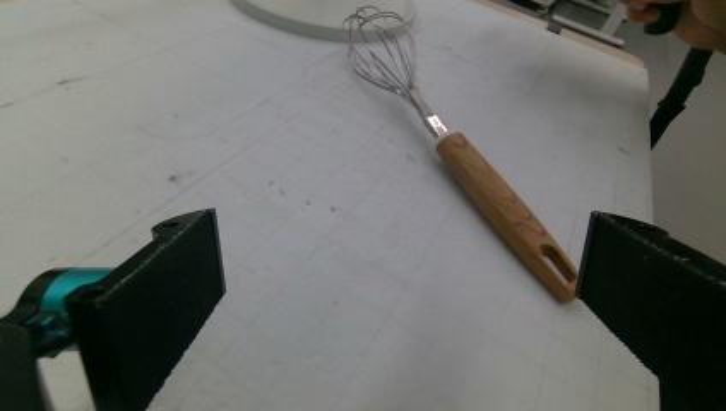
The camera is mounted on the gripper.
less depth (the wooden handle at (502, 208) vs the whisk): the wooden handle
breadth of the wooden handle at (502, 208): 21 millimetres
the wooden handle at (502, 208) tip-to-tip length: 122 millimetres
